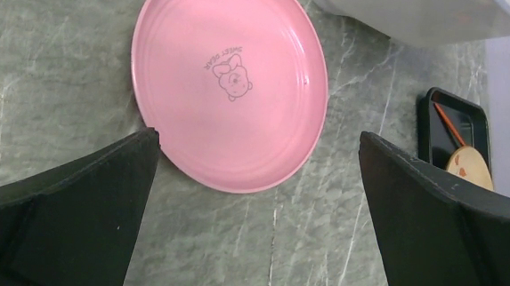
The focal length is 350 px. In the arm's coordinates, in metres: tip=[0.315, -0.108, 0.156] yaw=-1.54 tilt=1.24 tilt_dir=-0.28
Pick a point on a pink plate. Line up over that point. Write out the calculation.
Pink plate: pixel (229, 60)
Where the gripper would land: (135, 153)
Offset right in the picture: about 0.075 m
Offset up in the picture: about 0.088 m
Picture right, in the arm's axes = (cos(yaw), sin(yaw)) = (cos(-1.54), sin(-1.54)) = (0.031, -1.000)
Picture up, in the arm's axes = (-sin(yaw), cos(yaw)) = (1.000, 0.031)
Move = offset right * picture right + offset up * picture up = 0.075 * (0.031, -1.000) + 0.088 * (1.000, 0.031) = (0.090, -0.072) m
Goal = tip + move = (0.315, -0.108) + (0.090, -0.072) = (0.405, -0.180) m
Distance to move = sqrt(0.090^2 + (-0.072)^2) = 0.115 m
Lined up before moving (within 0.02 m)? 0.115 >= 0.02, so no
